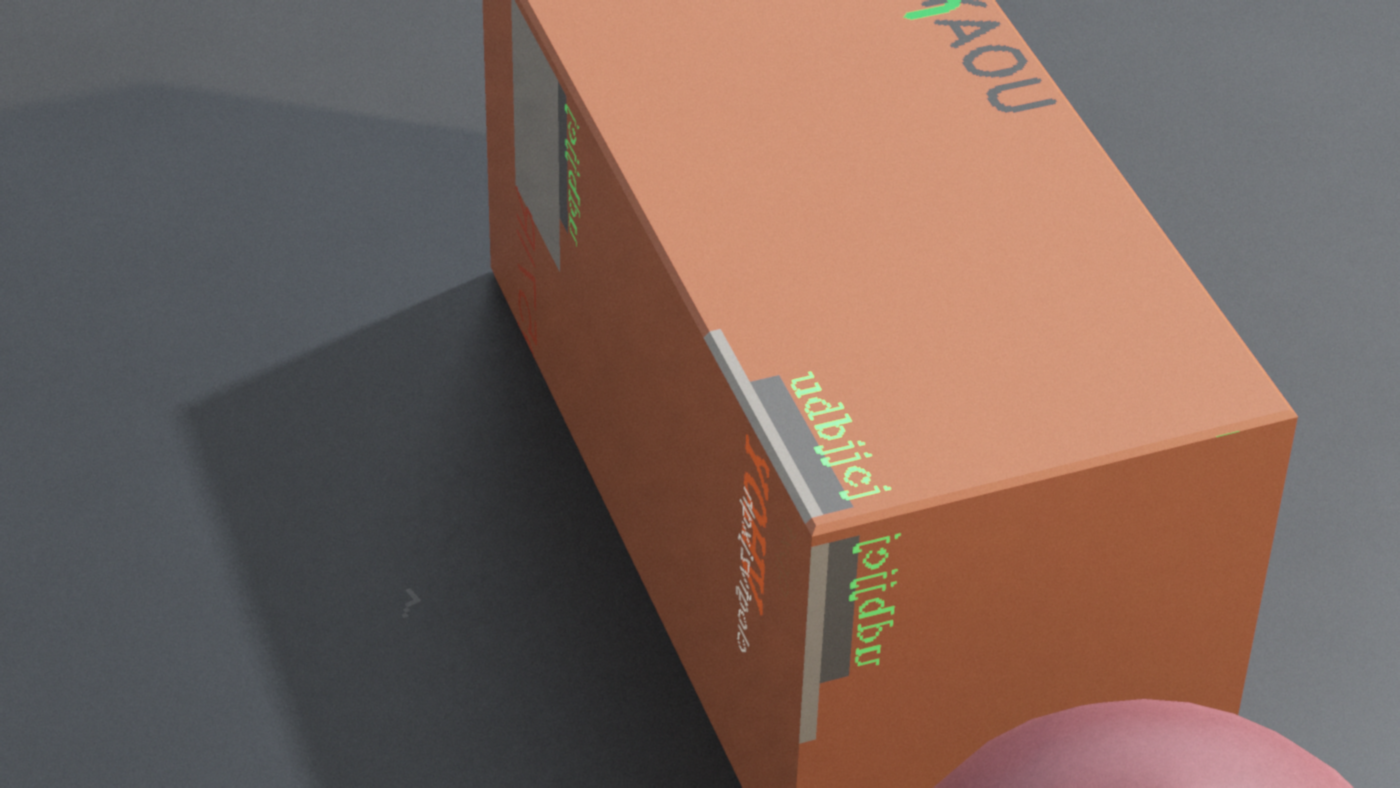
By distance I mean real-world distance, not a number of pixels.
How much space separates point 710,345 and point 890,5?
7.6 centimetres

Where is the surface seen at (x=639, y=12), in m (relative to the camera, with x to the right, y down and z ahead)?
(-0.008, -0.053, 0.448)

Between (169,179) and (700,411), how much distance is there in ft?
0.489

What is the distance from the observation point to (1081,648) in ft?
1.330

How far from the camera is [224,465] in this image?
47.4 cm

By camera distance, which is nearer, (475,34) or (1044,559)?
(1044,559)

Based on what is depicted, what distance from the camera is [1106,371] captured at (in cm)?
39.4

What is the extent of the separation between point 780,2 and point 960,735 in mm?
109

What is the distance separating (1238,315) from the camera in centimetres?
50.3

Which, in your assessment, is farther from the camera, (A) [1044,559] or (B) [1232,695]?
(B) [1232,695]

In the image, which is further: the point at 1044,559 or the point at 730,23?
the point at 730,23

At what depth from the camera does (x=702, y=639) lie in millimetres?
432

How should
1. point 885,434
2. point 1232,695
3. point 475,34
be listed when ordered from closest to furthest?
point 885,434 < point 1232,695 < point 475,34

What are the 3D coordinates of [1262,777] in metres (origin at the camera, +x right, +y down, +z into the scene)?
(0.061, 0.042, 0.348)

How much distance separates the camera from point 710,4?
0.449 meters

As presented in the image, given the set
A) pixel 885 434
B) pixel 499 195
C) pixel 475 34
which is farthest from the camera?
pixel 475 34

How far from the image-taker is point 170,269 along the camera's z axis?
50.6 centimetres

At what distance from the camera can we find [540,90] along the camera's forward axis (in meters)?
0.451

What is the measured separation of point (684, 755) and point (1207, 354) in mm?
92

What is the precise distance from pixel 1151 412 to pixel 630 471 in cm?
8.9

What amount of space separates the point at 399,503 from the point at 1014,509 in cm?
11.8

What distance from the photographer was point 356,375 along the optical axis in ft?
1.604

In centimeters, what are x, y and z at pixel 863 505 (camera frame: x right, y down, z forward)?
(1.9, 1.3, 37.6)
